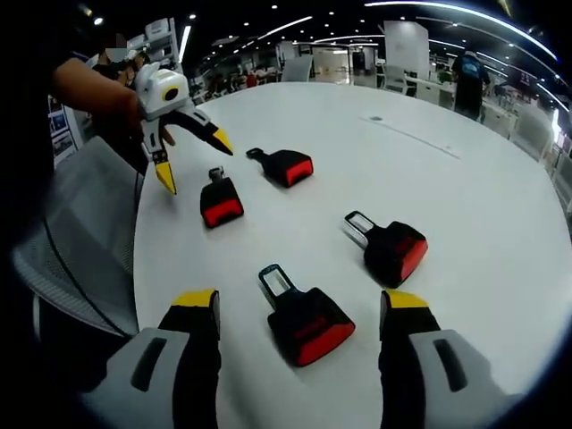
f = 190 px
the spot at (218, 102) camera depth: 118 cm
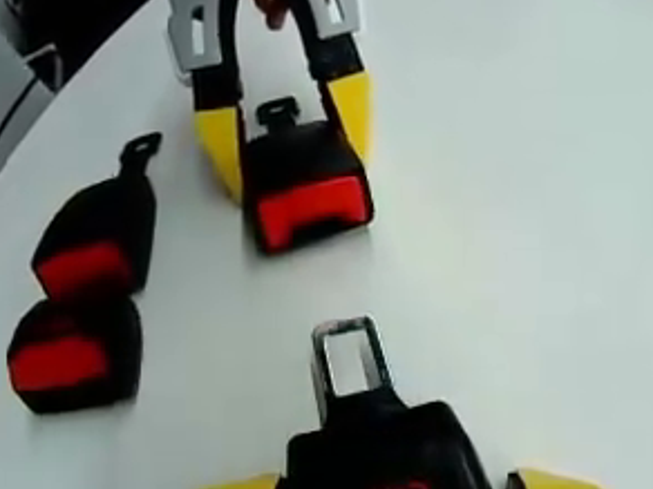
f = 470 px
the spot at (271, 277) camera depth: 20 cm
